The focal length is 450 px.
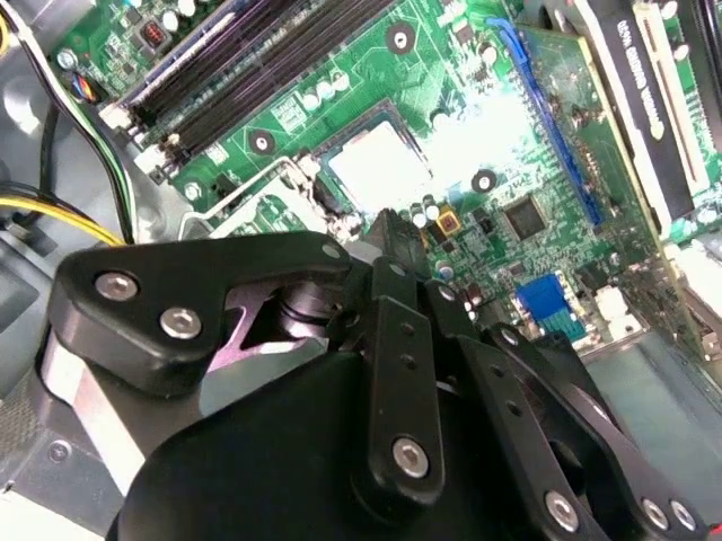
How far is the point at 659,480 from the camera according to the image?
89 mm

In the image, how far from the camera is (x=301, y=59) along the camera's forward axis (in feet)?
0.592

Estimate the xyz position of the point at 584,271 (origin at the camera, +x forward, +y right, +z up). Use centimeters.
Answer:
(23.6, 12.0, -0.1)

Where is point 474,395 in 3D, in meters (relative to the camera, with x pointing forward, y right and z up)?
(0.088, 0.023, -0.025)

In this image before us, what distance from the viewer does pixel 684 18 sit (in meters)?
0.169

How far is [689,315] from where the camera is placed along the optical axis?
0.164 m

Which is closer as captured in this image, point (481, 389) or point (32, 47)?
point (481, 389)

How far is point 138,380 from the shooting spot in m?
0.069

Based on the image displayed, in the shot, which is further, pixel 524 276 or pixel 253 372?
pixel 524 276

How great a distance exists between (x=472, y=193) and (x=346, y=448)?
0.562ft

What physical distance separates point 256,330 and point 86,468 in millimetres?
69

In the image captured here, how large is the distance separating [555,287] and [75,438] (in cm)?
22.1

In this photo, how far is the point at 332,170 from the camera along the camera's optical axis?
0.206 meters

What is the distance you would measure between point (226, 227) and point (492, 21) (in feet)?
0.495

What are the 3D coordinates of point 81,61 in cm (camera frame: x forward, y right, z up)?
(18.6, -11.7, 8.7)

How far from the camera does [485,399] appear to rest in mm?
85

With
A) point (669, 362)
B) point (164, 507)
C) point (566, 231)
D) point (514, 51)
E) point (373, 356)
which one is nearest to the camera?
point (164, 507)

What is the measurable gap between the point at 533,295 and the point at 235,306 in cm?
19.0

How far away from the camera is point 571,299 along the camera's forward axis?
9.55 inches

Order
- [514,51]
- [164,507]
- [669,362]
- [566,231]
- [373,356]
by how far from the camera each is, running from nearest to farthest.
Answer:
[164,507], [373,356], [514,51], [669,362], [566,231]

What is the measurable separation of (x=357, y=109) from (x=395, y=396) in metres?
0.153

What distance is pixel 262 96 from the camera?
18.8 centimetres

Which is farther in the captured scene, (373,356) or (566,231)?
(566,231)
